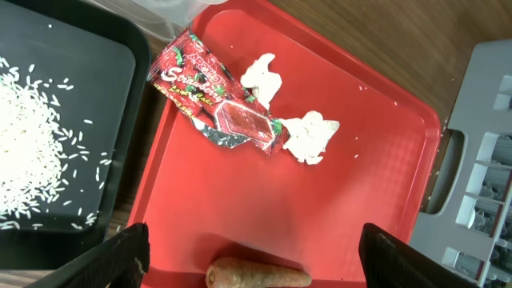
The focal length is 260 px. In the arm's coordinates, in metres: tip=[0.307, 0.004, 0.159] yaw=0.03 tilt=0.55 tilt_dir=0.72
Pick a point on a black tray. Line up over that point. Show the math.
Black tray: pixel (90, 49)
Spot straight below the gripper: (179, 161)
Offset right in the picture: about -0.069 m
Offset up in the picture: about 0.096 m
Picture right, in the arm's axes = (cos(yaw), sin(yaw)) = (cos(0.03), sin(0.03)) = (1.000, 0.030)
Picture up, in the arm's axes = (-sin(yaw), cos(yaw)) = (-0.030, 1.000)
Move = offset right * picture right + offset up * picture up = -0.069 * (1.000, 0.030) + 0.096 * (-0.030, 1.000) = (-0.072, 0.094) m
New position = tip + move = (0.307, 0.004) + (-0.072, 0.094) = (0.235, 0.098) m
Distance to move = sqrt((-0.072)^2 + 0.094^2) = 0.118 m
Lined up before the move (within 0.02 m)? 0.118 >= 0.02, so no
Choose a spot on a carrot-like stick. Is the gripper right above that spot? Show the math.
Carrot-like stick: pixel (234, 272)
Spot straight below the gripper: (179, 161)
Offset right in the picture: about 0.044 m
Offset up in the picture: about -0.109 m
Picture right, in the arm's axes = (cos(yaw), sin(yaw)) = (cos(0.03), sin(0.03)) = (1.000, 0.030)
Picture up, in the arm's axes = (-sin(yaw), cos(yaw)) = (-0.030, 1.000)
Move = offset right * picture right + offset up * picture up = 0.044 * (1.000, 0.030) + (-0.109) * (-0.030, 1.000) = (0.047, -0.108) m
New position = tip + move = (0.307, 0.004) + (0.047, -0.108) = (0.354, -0.104) m
Distance to move = sqrt(0.047^2 + (-0.108)^2) = 0.118 m
Lined up (within 0.02 m)? 0.118 >= 0.02, so no
